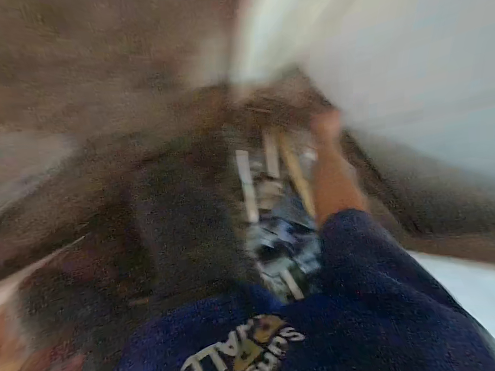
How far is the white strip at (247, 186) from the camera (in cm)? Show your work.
Opposite edges: (240, 149), (254, 223)
Physical size ≈ 21.9 cm
Size in the image = √((254 - 240)² + (223 - 149)²) = 75 px
Focal length ≈ 230 px
Distance = focal length × physical size / size in the image = 230 × 21.9 / 75 = 67.2 cm
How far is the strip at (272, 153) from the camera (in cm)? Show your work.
Opposite edges: (268, 127), (274, 178)
Physical size ≈ 14.5 cm
Size in the image = √((274 - 268)² + (178 - 127)²) = 51 px
Distance = focal length × physical size / size in the image = 230 × 14.5 / 51 = 65.4 cm
